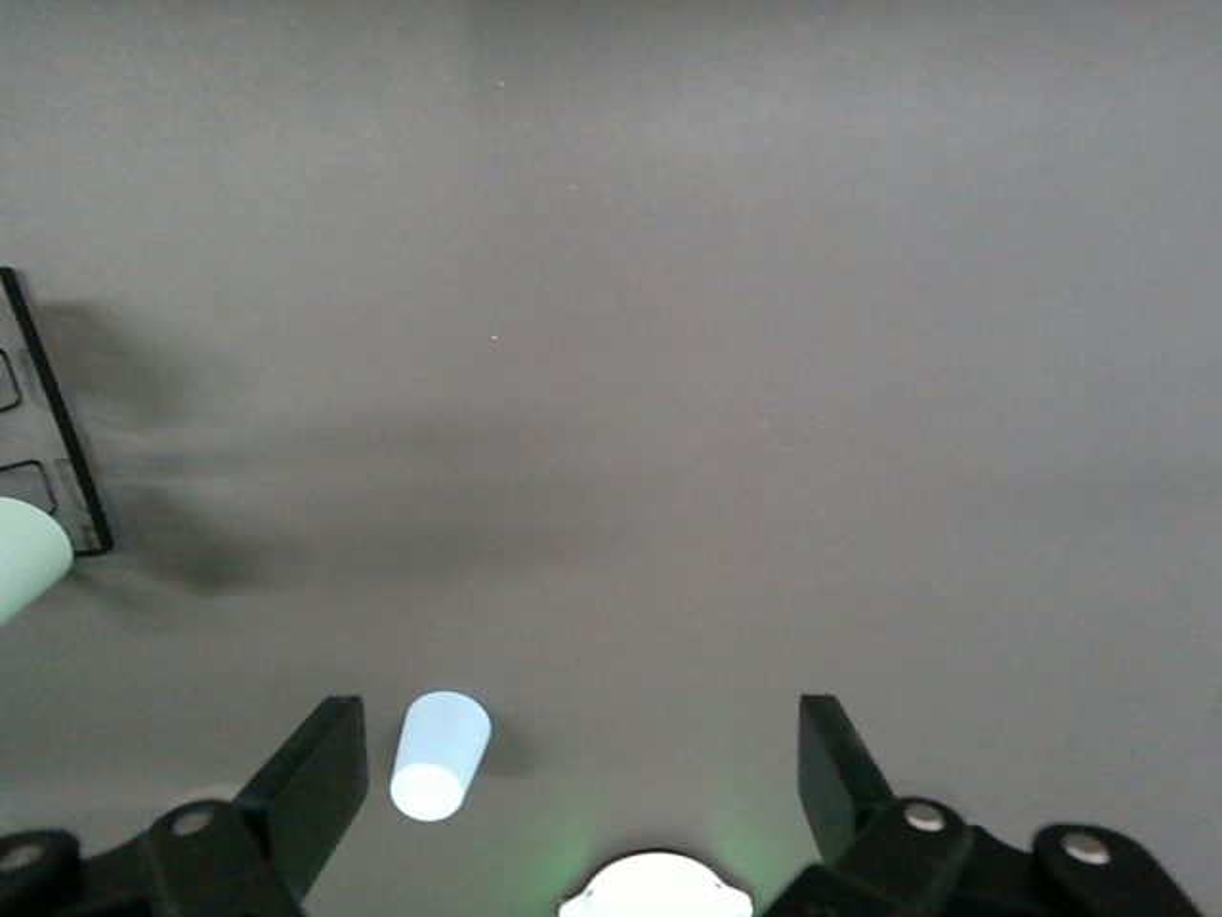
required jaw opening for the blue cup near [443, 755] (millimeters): 70
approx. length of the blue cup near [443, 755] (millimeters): 106
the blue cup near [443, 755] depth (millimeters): 589
